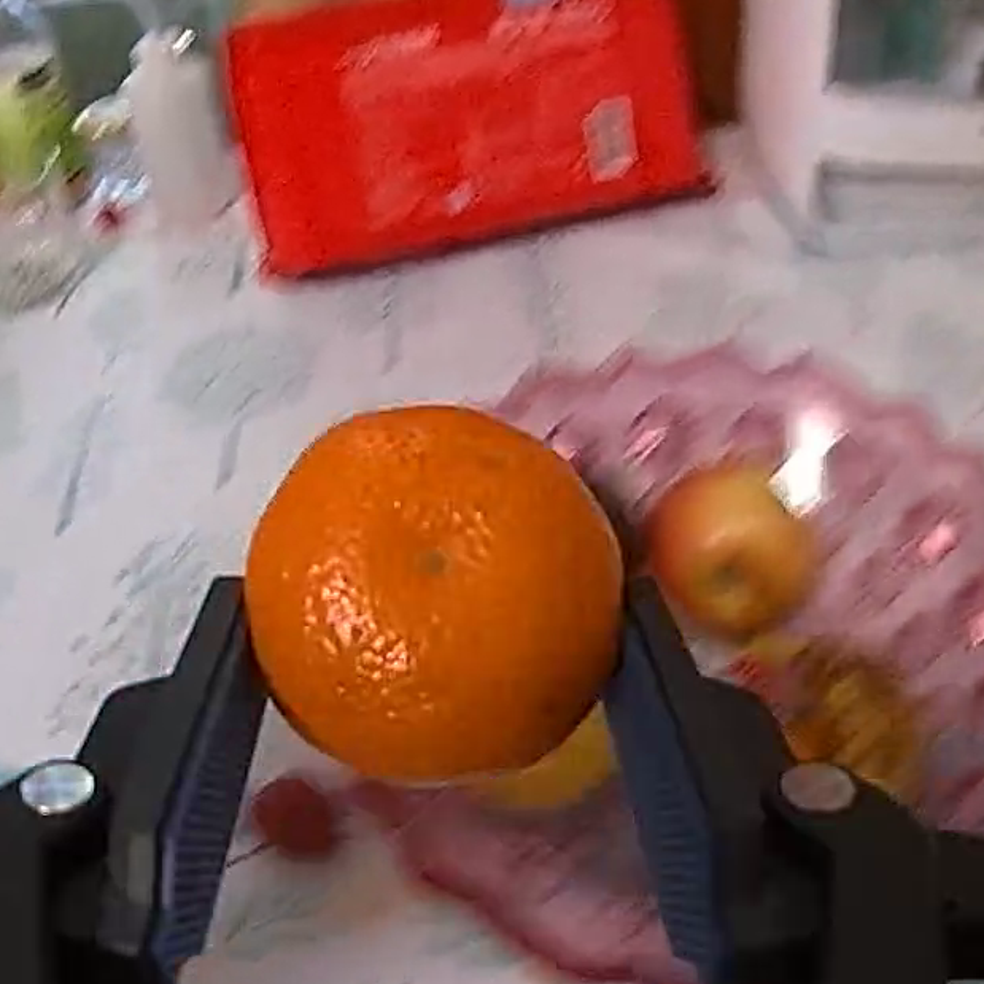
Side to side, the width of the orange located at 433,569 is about 4.2 centimeters.
